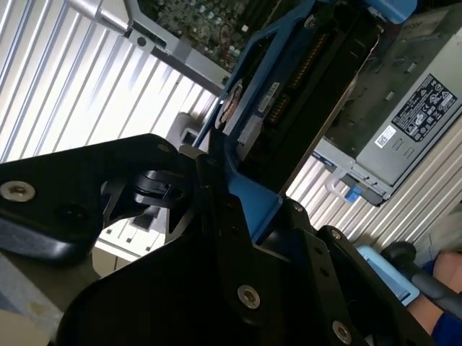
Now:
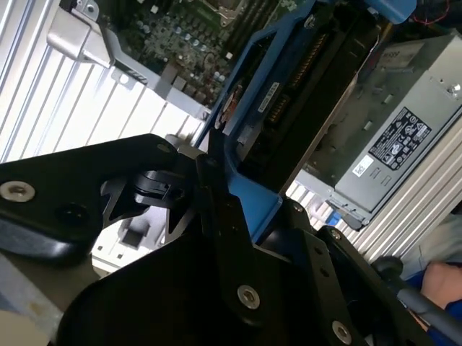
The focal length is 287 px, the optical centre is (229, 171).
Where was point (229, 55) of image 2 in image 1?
[244, 27]
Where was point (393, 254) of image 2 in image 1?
[407, 239]
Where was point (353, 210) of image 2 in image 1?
[374, 184]
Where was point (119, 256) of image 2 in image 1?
[128, 240]
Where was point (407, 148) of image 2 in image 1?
[431, 119]
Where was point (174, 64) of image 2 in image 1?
[188, 37]
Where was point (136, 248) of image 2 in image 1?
[147, 230]
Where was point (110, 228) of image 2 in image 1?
hidden
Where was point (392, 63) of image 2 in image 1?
[414, 34]
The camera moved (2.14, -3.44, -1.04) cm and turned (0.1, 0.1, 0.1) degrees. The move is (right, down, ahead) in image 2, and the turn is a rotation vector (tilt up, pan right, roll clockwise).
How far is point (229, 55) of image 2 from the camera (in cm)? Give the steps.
Match in image 1: (244, 27)
Lens distortion: small
Without the rotation = (244, 27) rotated by (-0.1, -0.1, -0.1) degrees = (243, 28)
Disparity in y = 28 - 55 = -27 px
Pixels from centre = 28 - 171 = -143 px
Depth = (focal length * move down - pixels from centre * move ahead) / disparity = (287 * (-3.44) - (-143) * (-1.04)) / (-27) = (-987.28 - 148.72) / (-27) = -1136 / (-27) = 42.1 cm
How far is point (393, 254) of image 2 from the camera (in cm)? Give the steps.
Match in image 1: (407, 239)
Lens distortion: small
Without the rotation = (407, 239) rotated by (-0.1, -0.1, -0.1) degrees = (406, 239)
Disparity in y = 239 - 254 = -15 px
Pixels from centre = 239 - 171 = 68 px
Depth = (focal length * move down - pixels from centre * move ahead) / disparity = (287 * (-3.44) - 68 * (-1.04)) / (-15) = (-987.28 - (-70.72)) / (-15) = -916.56 / (-15) = 61.1 cm
